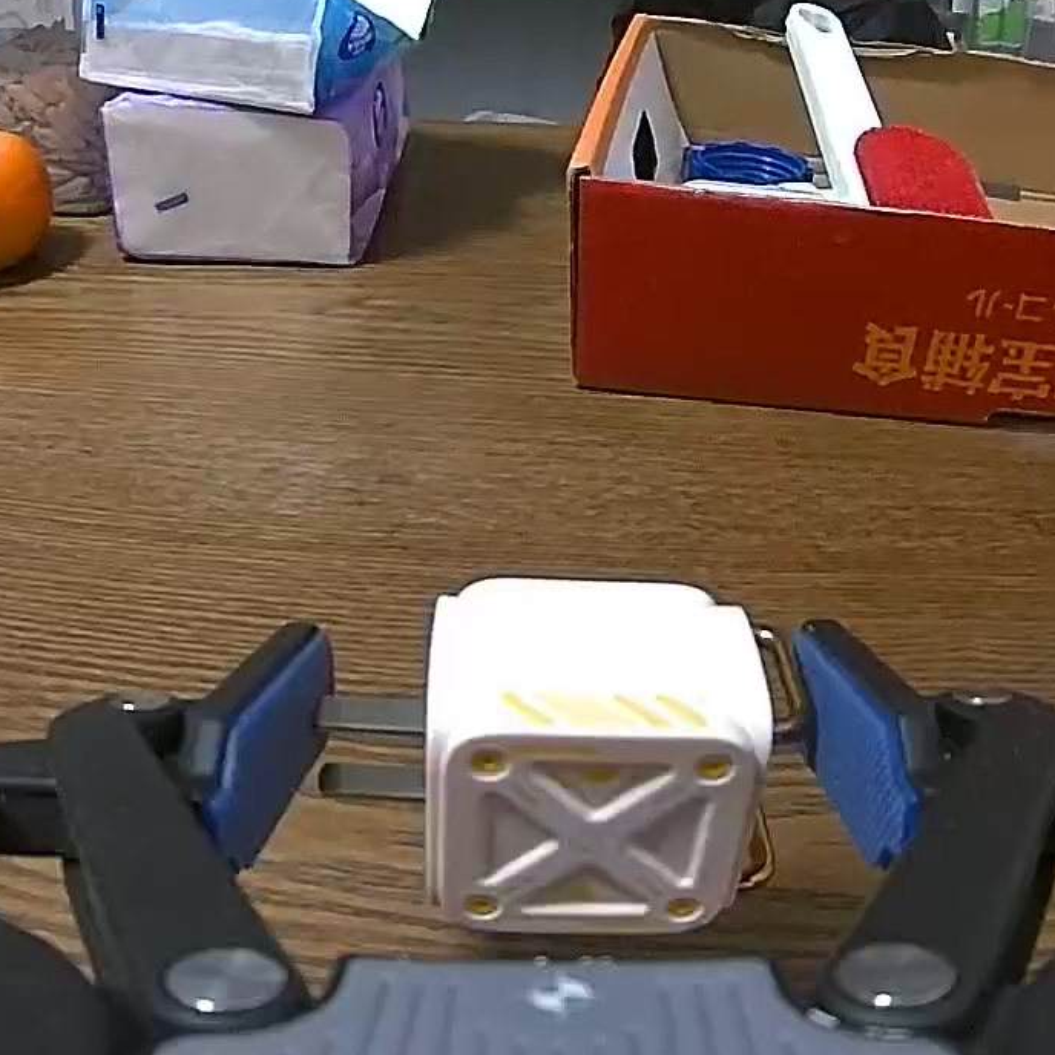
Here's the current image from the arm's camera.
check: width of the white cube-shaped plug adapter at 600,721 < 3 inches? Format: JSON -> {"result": true}
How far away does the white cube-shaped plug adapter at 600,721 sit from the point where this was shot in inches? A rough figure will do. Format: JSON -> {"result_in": 5}
